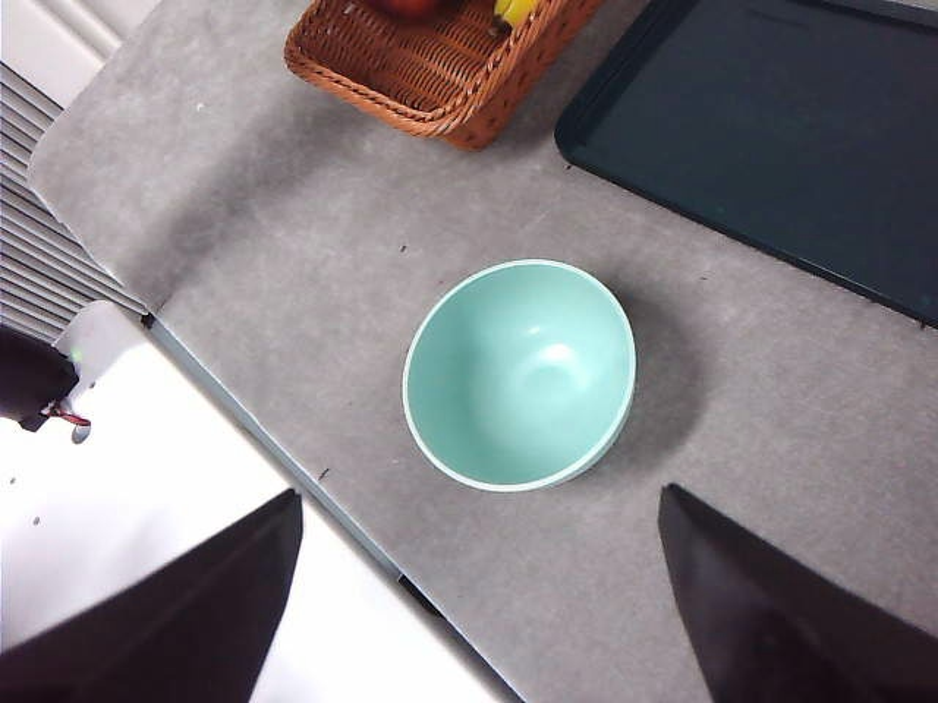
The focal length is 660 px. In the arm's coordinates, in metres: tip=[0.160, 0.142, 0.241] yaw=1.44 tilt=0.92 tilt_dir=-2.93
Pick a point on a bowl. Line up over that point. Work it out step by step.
Bowl: pixel (519, 374)
Going straight down, the gripper lands at: (675, 619)
Error right in the picture ≈ -0.069 m
Error up in the picture ≈ 0.130 m
Picture right, in the arm's axes = (cos(yaw), sin(yaw)) = (cos(1.44), sin(1.44)) = (0.130, 0.991)
Picture up, in the arm's axes = (-sin(yaw), cos(yaw)) = (-0.991, 0.130)
Move = error right * picture right + error up * picture up = -0.069 * (0.130, 0.991) + 0.130 * (-0.991, 0.130) = (-0.138, -0.051) m
Target = tip + move = (0.160, 0.142) + (-0.138, -0.051) = (0.022, 0.091) m
Distance to move = sqrt((-0.138)^2 + (-0.051)^2) = 0.147 m
Lined up before moving (within 0.02 m)? 0.147 >= 0.02, so no
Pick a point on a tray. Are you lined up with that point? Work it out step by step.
Tray: pixel (764, 148)
Going straight down, the gripper lands at: (675, 619)
Error right in the picture ≈ 0.081 m
Error up in the picture ≈ 0.242 m
Picture right, in the arm's axes = (cos(yaw), sin(yaw)) = (cos(1.44), sin(1.44)) = (0.130, 0.991)
Picture up, in the arm's axes = (-sin(yaw), cos(yaw)) = (-0.991, 0.130)
Move = error right * picture right + error up * picture up = 0.081 * (0.130, 0.991) + 0.242 * (-0.991, 0.130) = (-0.229, 0.112) m
Target = tip + move = (0.160, 0.142) + (-0.229, 0.112) = (-0.069, 0.254) m
Distance to move = sqrt((-0.229)^2 + 0.112^2) = 0.255 m
Lined up (within 0.02 m)? 0.255 >= 0.02, so no
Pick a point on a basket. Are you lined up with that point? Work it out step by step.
Basket: pixel (424, 65)
Going straight down, the gripper lands at: (675, 619)
Error right in the picture ≈ -0.130 m
Error up in the picture ≈ 0.386 m
Picture right, in the arm's axes = (cos(yaw), sin(yaw)) = (cos(1.44), sin(1.44)) = (0.130, 0.991)
Picture up, in the arm's axes = (-sin(yaw), cos(yaw)) = (-0.991, 0.130)
Move = error right * picture right + error up * picture up = -0.130 * (0.130, 0.991) + 0.386 * (-0.991, 0.130) = (-0.399, -0.079) m
Target = tip + move = (0.160, 0.142) + (-0.399, -0.079) = (-0.239, 0.063) m
Distance to move = sqrt((-0.399)^2 + (-0.079)^2) = 0.407 m
Lined up (within 0.02 m)? 0.407 >= 0.02, so no
